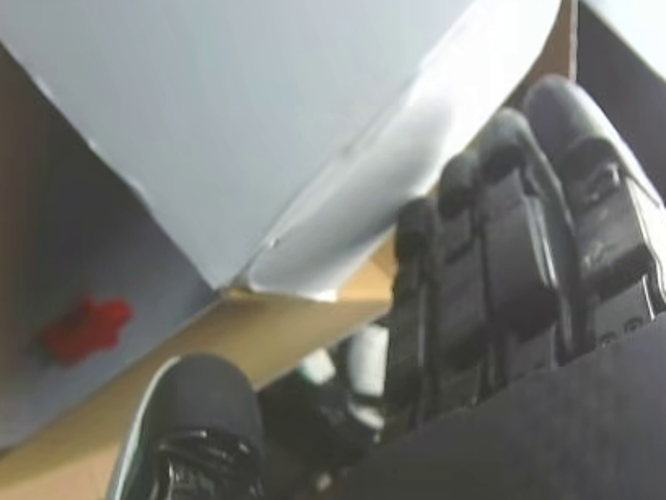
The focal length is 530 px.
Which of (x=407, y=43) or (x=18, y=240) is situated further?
(x=18, y=240)

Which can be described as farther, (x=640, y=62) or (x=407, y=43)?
(x=640, y=62)

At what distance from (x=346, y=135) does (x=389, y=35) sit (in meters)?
0.03

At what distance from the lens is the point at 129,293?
1.479 feet

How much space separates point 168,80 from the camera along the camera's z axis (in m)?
0.17

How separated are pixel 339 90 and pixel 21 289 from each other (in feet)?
0.99

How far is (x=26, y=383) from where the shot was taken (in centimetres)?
44.6

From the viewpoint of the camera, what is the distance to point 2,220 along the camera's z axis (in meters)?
0.33

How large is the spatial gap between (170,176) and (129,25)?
0.160 ft

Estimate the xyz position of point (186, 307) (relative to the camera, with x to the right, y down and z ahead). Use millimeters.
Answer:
(-132, 54, 523)

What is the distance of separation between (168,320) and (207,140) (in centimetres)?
38.7

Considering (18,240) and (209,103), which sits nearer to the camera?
(209,103)

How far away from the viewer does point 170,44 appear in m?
0.17

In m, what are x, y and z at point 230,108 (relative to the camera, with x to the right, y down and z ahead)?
(-0.027, -0.038, 0.161)

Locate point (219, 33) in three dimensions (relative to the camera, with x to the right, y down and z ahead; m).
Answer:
(-0.030, -0.060, 0.166)

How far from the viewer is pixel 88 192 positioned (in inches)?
13.75

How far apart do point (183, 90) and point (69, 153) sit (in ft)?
0.59

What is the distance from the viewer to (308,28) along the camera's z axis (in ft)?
0.51

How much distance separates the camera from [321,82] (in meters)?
0.15

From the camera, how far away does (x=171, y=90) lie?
17.0cm

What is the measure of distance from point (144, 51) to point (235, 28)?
31 mm
